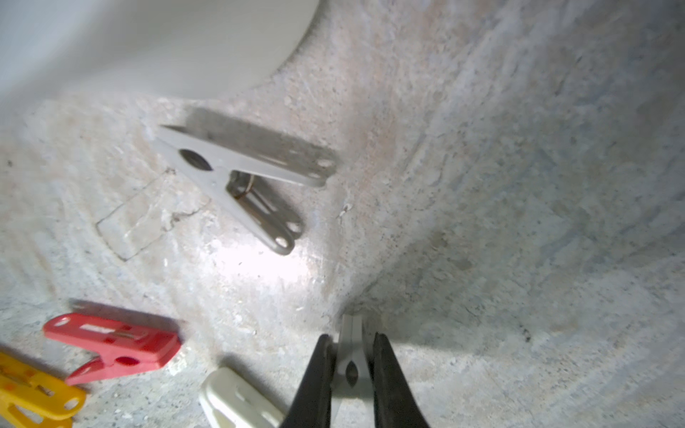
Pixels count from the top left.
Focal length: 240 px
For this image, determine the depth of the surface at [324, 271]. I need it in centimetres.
9.9 cm
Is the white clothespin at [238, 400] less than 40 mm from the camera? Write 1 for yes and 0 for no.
0
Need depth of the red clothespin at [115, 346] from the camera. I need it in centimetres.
10.0 cm
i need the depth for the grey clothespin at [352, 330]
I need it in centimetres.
9.2 cm
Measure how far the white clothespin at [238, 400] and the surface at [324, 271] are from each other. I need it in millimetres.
70 mm
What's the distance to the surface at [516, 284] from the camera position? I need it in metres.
0.095 m
